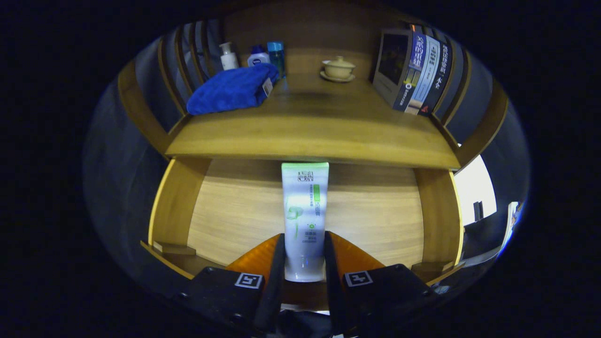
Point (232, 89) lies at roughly 215mm from the camera.
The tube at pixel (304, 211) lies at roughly 131mm from the camera.
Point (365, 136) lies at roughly 213mm from the camera.
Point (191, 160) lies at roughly 277mm from the camera.
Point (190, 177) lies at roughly 279mm from the camera.
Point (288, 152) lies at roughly 197mm from the camera.
